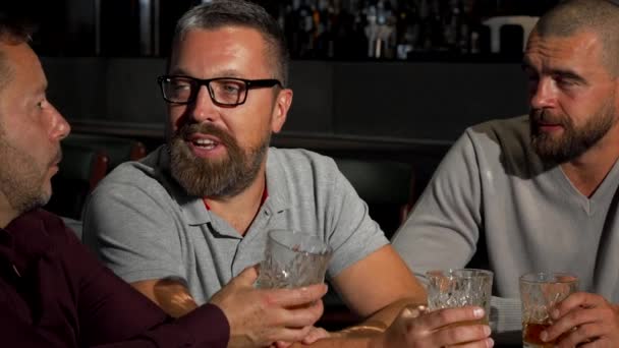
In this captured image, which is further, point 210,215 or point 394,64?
point 394,64

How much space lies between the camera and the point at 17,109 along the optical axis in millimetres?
1501

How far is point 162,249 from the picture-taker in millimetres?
1882

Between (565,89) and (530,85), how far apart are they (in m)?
0.09

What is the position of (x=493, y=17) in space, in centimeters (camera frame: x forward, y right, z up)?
(538, 98, 84)

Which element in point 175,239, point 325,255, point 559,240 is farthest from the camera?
point 559,240

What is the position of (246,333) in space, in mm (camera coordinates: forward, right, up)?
(1541, -96, -244)

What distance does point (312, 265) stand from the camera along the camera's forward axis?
4.86 feet

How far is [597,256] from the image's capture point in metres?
2.45

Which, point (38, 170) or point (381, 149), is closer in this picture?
point (38, 170)

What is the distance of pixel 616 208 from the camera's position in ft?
7.97

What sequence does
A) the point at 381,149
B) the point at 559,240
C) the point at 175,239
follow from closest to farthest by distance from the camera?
the point at 175,239 → the point at 559,240 → the point at 381,149

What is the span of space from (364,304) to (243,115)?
18.8 inches

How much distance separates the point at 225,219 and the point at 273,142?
2881mm

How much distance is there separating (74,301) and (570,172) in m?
1.34

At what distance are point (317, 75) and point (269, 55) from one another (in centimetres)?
308

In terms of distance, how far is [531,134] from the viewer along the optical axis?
2.39 metres

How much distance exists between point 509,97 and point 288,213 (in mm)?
2541

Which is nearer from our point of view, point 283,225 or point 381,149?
point 283,225

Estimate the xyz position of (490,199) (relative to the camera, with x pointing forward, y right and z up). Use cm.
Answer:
(251, 45, -6)

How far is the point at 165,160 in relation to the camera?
2.01m

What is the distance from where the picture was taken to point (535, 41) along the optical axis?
2.38 meters

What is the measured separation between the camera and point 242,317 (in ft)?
5.00
